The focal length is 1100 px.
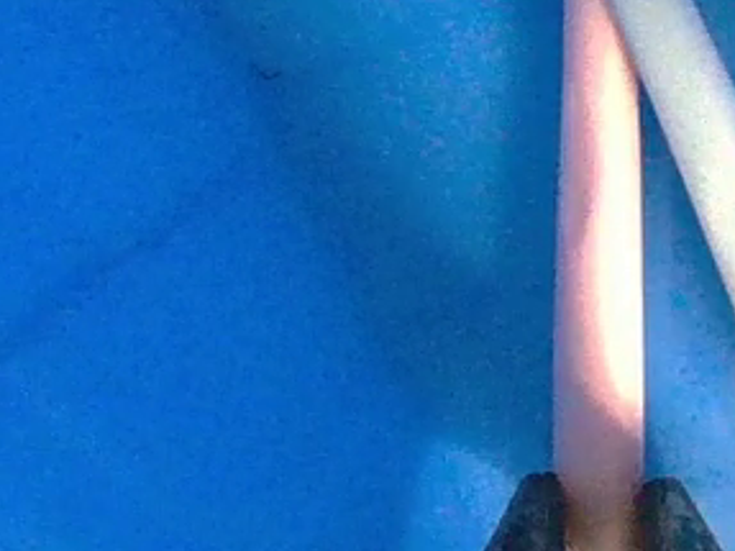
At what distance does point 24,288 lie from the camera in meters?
0.114

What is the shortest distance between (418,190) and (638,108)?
3.1 cm

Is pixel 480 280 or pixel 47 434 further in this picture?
pixel 480 280

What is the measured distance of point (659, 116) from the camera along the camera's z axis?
0.384 feet

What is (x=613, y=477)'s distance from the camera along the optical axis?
0.133 meters

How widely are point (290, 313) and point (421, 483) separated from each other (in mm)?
31

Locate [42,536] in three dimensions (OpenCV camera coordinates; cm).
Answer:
(-2.9, 2.4, 10.8)

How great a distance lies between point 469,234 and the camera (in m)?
0.140

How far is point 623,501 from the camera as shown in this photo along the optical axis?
0.132 meters

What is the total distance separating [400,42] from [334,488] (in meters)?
0.054

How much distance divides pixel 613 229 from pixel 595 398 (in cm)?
2.1

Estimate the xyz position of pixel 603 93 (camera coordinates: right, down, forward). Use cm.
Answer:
(2.6, -2.0, 12.1)

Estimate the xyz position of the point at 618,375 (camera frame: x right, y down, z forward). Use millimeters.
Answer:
(30, 12, 131)

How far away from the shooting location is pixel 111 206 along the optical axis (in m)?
0.125

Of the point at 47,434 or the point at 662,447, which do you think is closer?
the point at 47,434

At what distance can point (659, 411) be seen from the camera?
0.137 meters

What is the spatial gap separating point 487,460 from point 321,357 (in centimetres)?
2.9

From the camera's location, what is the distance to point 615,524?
11.9cm

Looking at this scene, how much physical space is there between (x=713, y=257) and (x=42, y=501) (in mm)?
75

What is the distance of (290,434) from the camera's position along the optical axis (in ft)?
0.446
